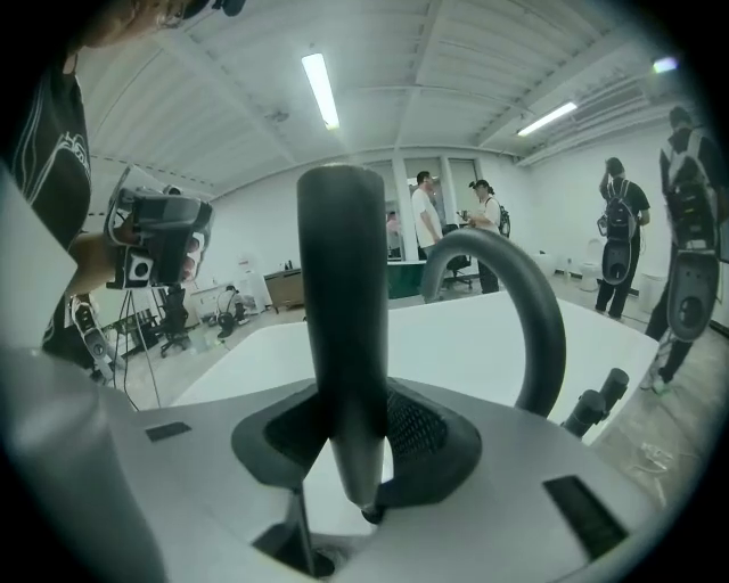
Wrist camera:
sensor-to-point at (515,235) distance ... 283cm
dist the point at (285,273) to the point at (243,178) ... 215cm
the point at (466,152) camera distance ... 252cm
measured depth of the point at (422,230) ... 205cm
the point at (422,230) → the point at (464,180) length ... 209cm
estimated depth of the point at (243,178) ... 258cm
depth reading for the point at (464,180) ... 279cm
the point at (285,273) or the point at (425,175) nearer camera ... The point at (425,175)
